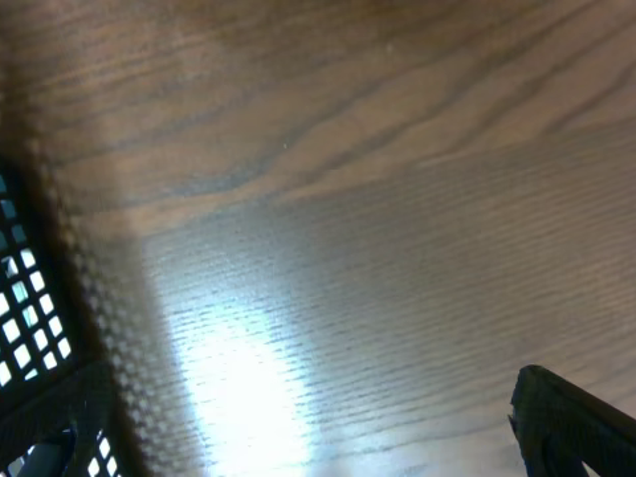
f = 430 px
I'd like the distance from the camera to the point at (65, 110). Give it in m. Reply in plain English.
The range from the camera to the point at (65, 110) is 0.211 metres.
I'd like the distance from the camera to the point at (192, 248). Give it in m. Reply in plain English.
The range from the camera to the point at (192, 248) is 0.230 metres.
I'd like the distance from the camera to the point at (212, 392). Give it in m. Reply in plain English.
The range from the camera to the point at (212, 392) is 0.251 metres.
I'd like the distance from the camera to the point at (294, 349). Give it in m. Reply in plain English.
The range from the camera to the point at (294, 349) is 0.246 metres.
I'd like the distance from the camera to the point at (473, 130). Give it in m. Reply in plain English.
The range from the camera to the point at (473, 130) is 0.221 metres.
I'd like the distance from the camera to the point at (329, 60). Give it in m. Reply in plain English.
The range from the camera to the point at (329, 60) is 0.210 metres.
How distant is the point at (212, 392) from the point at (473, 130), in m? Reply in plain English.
Between the point at (473, 130) and the point at (212, 392), the distance is 0.205 metres.
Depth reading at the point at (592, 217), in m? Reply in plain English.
The range from the camera to the point at (592, 217) is 0.235 metres.
